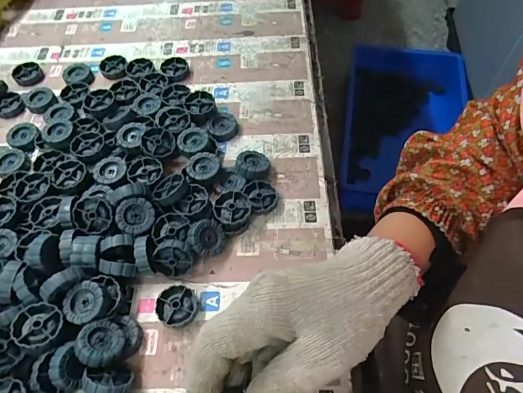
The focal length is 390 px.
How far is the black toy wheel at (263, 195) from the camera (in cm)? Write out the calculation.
Opposite edges: (253, 180), (269, 212)
Actual span: about 3.9 cm
Apparent span = sqrt((269 - 253)^2 + (212 - 180)^2) = 36 px
Distance from the camera = focal length * actual span / apparent span = 390 * 3.9 / 36 = 42.2 cm
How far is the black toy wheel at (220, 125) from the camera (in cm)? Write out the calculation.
Opposite edges: (212, 137), (234, 117)
Actual span: about 3.8 cm
Apparent span = sqrt((234 - 212)^2 + (137 - 117)^2) = 30 px
Distance from the camera = focal length * actual span / apparent span = 390 * 3.8 / 30 = 49.4 cm
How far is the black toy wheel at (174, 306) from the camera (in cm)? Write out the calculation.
Opposite edges: (155, 307), (199, 306)
Actual span: about 4.3 cm
Apparent span = sqrt((199 - 155)^2 + (307 - 306)^2) = 44 px
Distance from the camera = focal length * actual span / apparent span = 390 * 4.3 / 44 = 38.1 cm
